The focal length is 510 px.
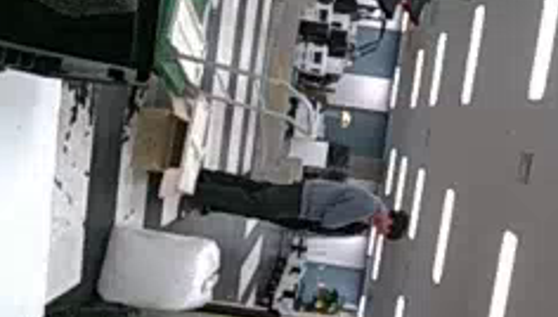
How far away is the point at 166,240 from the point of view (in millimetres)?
2637

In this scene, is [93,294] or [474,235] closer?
[93,294]

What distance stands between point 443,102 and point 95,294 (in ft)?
22.015

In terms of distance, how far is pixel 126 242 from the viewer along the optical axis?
104.05 inches

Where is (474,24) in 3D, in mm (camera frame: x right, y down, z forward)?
(2606, -1788, 6628)

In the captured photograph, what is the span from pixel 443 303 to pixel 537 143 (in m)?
2.962

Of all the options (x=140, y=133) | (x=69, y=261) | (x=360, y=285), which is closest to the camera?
(x=69, y=261)

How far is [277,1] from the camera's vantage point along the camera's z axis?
6.891 meters

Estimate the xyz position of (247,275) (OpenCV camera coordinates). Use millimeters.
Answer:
(-451, 1726, 7622)

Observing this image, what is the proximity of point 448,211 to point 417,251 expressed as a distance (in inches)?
67.82

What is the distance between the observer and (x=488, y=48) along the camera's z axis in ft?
19.677

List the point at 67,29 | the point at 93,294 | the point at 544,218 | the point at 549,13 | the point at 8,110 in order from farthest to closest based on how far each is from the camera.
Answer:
the point at 549,13 → the point at 544,218 → the point at 93,294 → the point at 8,110 → the point at 67,29

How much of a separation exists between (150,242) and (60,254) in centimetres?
50.2

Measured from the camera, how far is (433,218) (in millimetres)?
7467

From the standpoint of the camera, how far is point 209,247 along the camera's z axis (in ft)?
8.695

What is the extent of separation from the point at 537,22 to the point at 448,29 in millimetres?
3948

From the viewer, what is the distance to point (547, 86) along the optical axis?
4.059m

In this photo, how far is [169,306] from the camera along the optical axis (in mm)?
2523

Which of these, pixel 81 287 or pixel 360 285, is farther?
pixel 360 285

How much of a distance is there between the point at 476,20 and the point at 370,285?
7.009 metres

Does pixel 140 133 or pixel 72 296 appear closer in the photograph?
pixel 72 296

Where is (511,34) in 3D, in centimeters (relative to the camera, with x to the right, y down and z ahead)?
(243.1, -130.0, 514.2)

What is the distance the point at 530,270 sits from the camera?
3818 millimetres
